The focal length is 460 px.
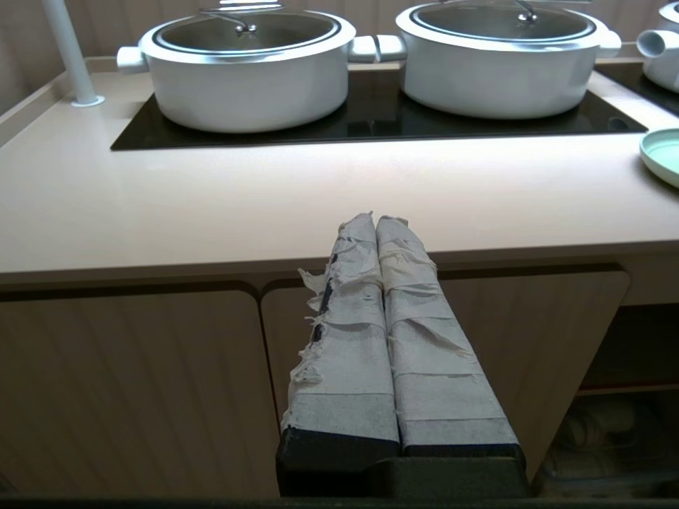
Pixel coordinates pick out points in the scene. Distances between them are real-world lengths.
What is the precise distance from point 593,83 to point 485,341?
2.235 feet

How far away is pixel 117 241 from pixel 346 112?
0.450 metres

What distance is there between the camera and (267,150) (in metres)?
0.679

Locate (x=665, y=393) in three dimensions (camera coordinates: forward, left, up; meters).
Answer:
(1.051, -0.741, -0.317)

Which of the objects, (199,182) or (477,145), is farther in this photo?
(477,145)

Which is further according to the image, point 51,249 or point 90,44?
point 90,44

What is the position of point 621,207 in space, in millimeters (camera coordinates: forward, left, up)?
(541, -328, 55)

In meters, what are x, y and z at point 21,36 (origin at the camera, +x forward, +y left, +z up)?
(0.874, 0.601, 0.413)

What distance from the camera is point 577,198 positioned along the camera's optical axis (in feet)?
1.840

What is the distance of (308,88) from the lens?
69.9 centimetres

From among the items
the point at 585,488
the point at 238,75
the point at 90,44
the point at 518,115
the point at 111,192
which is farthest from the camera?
the point at 90,44

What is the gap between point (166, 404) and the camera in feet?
1.929

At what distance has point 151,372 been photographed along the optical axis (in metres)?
0.548

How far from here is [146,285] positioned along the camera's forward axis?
482mm

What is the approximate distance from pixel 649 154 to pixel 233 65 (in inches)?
23.09

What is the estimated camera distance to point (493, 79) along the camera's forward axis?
0.703 m

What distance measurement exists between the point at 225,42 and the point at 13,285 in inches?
23.79

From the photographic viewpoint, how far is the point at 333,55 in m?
0.698

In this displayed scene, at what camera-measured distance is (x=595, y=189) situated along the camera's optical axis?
0.576 metres

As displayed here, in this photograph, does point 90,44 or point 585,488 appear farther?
point 90,44

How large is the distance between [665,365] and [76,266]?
3.353ft

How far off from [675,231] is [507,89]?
1.071 ft

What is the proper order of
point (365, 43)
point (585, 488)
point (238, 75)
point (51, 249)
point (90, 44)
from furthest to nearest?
point (90, 44) → point (585, 488) → point (365, 43) → point (238, 75) → point (51, 249)
